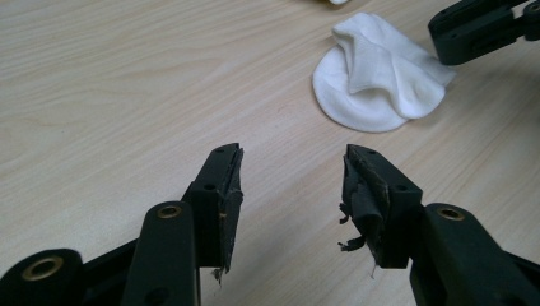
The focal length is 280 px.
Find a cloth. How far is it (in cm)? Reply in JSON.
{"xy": [381, 79], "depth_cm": 17.9}
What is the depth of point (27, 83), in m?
0.17
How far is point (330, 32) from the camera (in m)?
0.23
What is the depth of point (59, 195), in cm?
13.4
